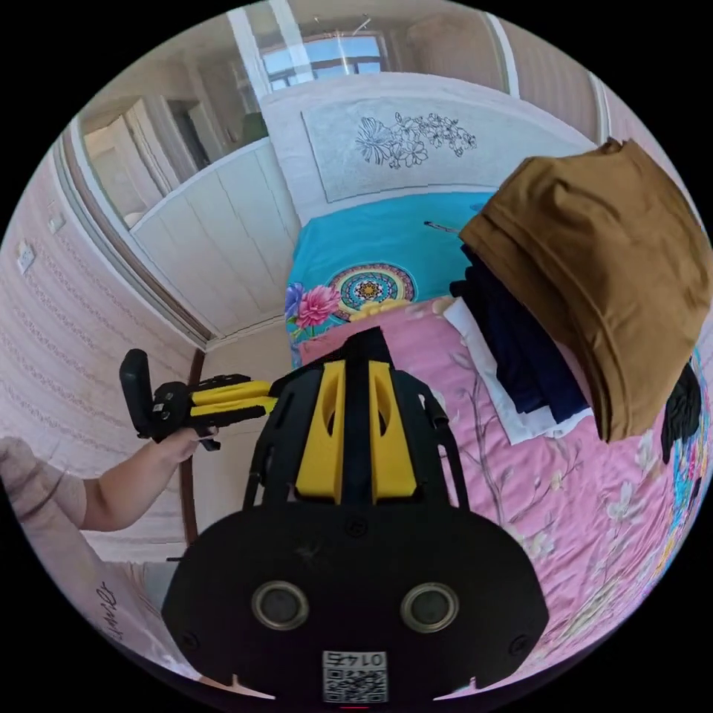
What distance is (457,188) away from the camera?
2.056 ft

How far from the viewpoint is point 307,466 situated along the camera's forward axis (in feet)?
0.21

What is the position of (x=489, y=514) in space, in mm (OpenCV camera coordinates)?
(169, 193, 195)

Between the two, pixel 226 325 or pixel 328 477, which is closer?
pixel 328 477

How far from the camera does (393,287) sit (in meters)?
0.44

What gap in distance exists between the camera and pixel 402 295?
0.42 m

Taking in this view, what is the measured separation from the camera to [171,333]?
3.606 ft

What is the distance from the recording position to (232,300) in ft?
3.53

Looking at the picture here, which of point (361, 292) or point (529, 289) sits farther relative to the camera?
point (361, 292)

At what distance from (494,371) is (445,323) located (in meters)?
0.12

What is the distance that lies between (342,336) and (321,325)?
0.07 meters

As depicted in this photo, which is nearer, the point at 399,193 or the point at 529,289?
the point at 529,289

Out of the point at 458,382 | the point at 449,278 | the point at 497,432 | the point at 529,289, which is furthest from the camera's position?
the point at 449,278

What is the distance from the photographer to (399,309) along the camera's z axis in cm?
37.8

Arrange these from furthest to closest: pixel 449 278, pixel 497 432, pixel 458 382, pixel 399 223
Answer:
pixel 399 223 > pixel 449 278 > pixel 458 382 > pixel 497 432

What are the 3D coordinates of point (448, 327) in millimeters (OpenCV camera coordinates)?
(154, -64, 333)

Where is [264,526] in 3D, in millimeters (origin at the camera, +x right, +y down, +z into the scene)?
(-25, 43, 42)

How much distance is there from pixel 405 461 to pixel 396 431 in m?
0.01

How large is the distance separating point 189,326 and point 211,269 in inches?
24.93

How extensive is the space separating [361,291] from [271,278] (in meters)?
0.78

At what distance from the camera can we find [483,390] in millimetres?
273

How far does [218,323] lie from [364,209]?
1.16 m

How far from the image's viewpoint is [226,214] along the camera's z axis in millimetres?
639
